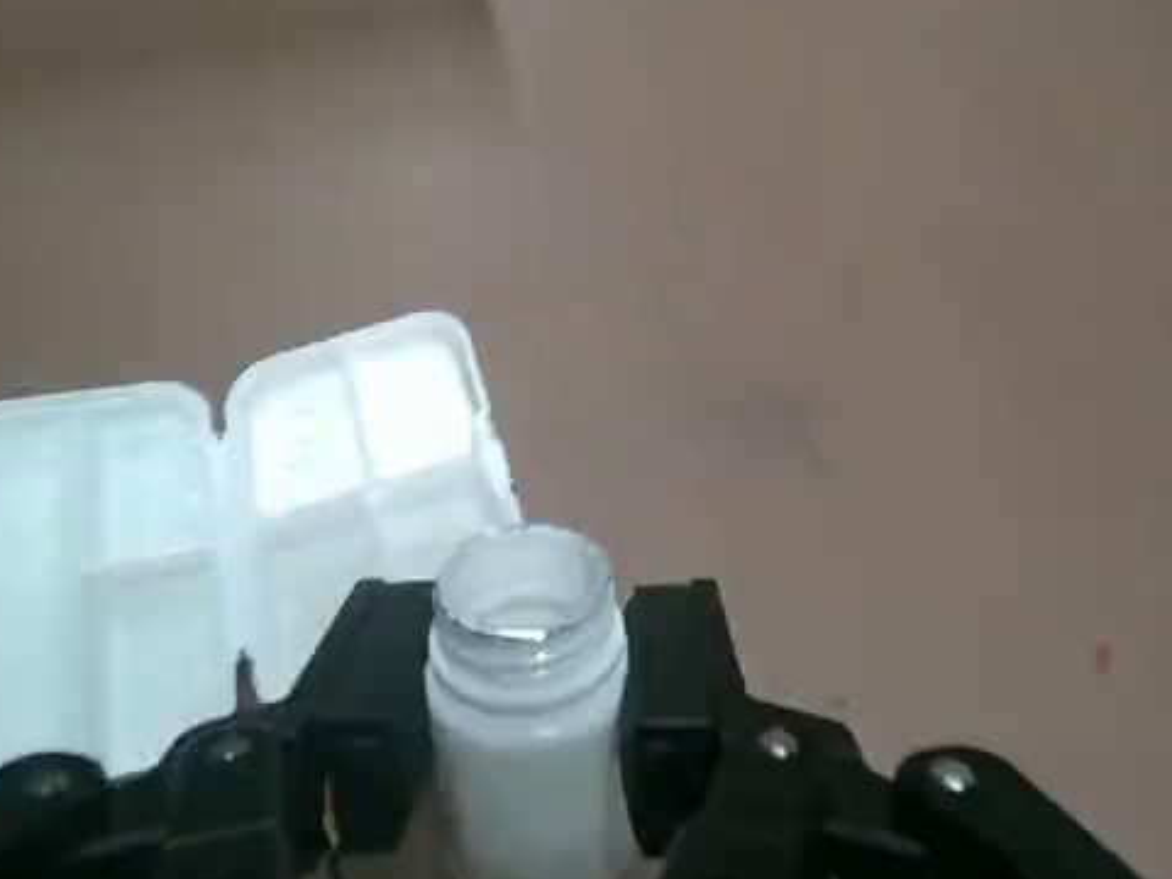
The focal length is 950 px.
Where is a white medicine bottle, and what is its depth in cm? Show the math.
Position in the image: (523, 711)
Edges: (432, 720), (619, 713)
Apparent span = √((619 - 432)² + (720 - 713)²) = 187 px
Physical span ≈ 2.3 cm
Depth = focal length · physical span / apparent span = 950 · 2.3 / 187 = 11.7 cm
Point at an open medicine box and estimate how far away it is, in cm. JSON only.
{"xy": [177, 521], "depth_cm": 25.9}
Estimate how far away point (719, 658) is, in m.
0.123
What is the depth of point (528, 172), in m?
0.359
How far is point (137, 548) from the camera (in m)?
0.254
